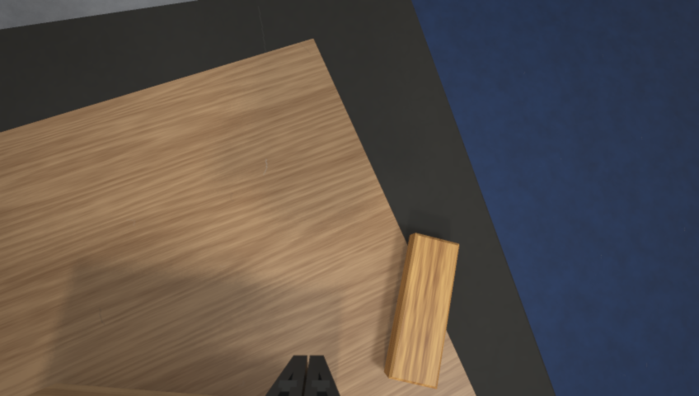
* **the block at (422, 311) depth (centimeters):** 16.3
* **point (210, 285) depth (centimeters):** 16.8
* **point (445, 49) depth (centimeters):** 114.2
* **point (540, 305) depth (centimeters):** 98.5
